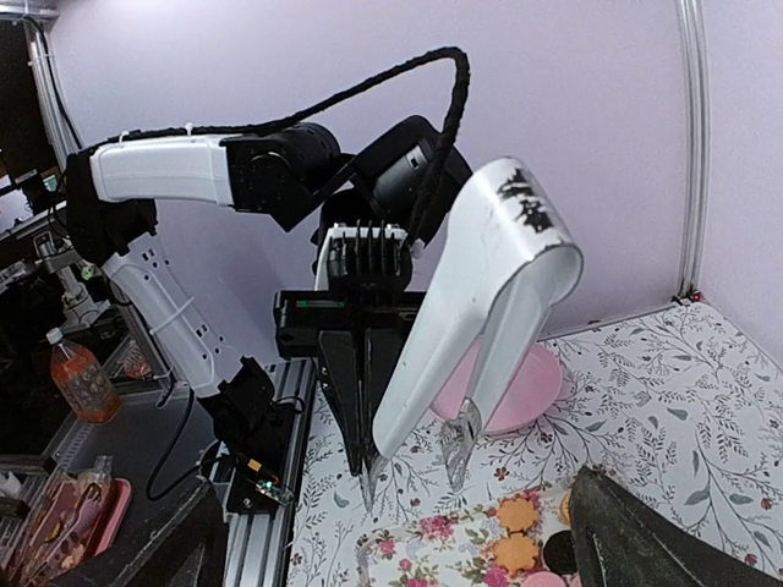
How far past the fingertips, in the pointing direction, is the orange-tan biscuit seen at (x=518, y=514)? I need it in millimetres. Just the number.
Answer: 177
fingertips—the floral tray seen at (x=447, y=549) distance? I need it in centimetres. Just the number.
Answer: 35.1
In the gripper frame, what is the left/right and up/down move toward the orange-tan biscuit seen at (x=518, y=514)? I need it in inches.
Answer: right: 5.0, then down: 11.0
